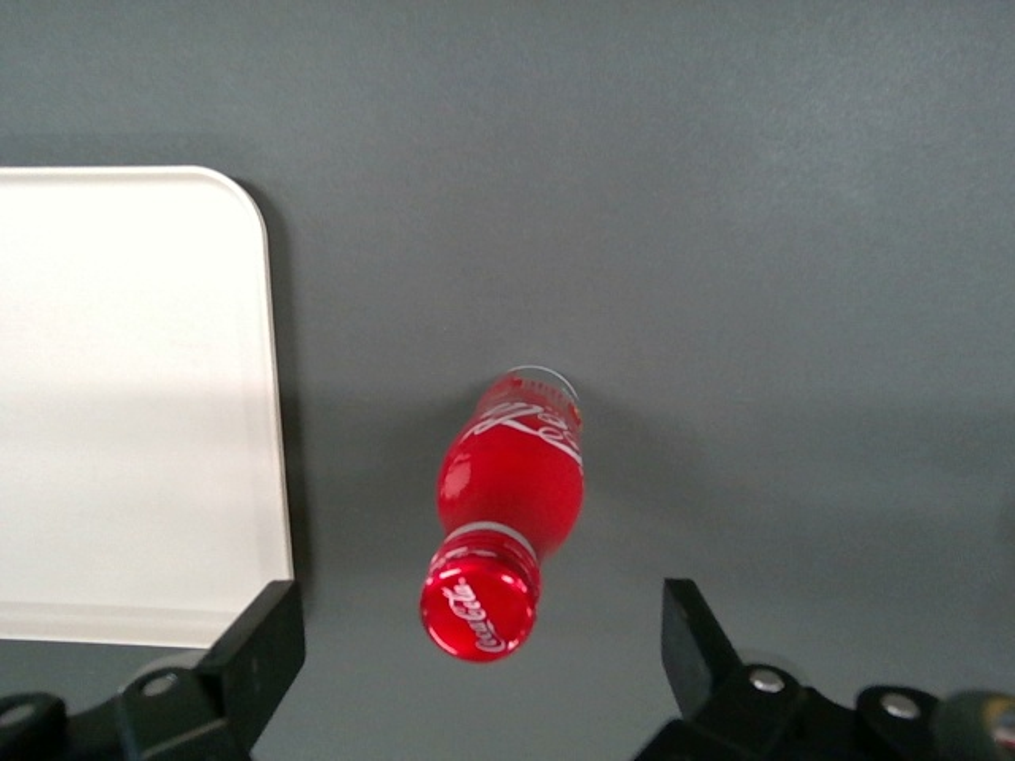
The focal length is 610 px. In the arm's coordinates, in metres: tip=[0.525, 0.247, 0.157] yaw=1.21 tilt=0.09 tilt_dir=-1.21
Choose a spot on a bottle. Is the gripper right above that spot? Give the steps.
Bottle: pixel (509, 482)
Spot straight below the gripper: (476, 591)
Offset right in the image ≈ 0.006 m
Offset up in the image ≈ 0.016 m
Image right, in the arm's axes = (cos(yaw), sin(yaw)) = (cos(1.21), sin(1.21)) = (0.353, 0.936)
Image up, in the arm's axes = (-sin(yaw), cos(yaw)) = (-0.936, 0.353)
Move = offset right × image right + offset up × image up = 0.006 × (0.353, 0.936) + 0.016 × (-0.936, 0.353) = (-0.013, 0.011) m
Goal = tip + move = (0.525, 0.247) + (-0.013, 0.011) = (0.512, 0.258) m
Length of the move = √((-0.013)² + 0.011²) = 0.017 m
Lined up (within 0.02 m)? 0.017 < 0.02, so yes
